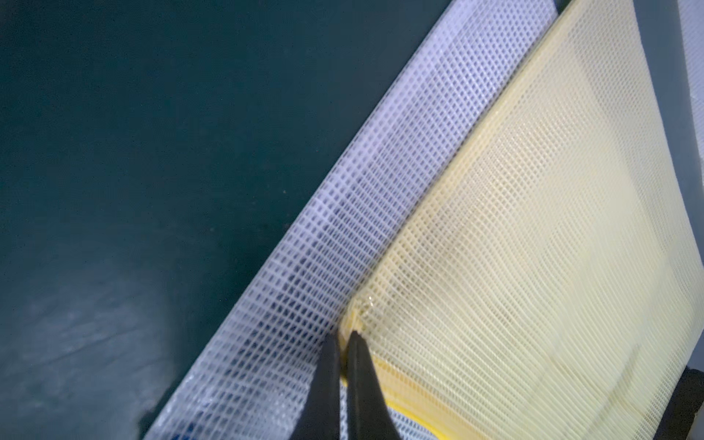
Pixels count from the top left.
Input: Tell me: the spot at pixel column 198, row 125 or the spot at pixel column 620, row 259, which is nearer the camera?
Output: spot at pixel column 198, row 125
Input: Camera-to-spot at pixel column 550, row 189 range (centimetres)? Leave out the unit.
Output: 12.5
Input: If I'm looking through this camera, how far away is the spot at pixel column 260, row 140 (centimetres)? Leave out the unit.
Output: 7.8
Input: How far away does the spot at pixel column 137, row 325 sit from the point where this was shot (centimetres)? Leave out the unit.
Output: 7.3
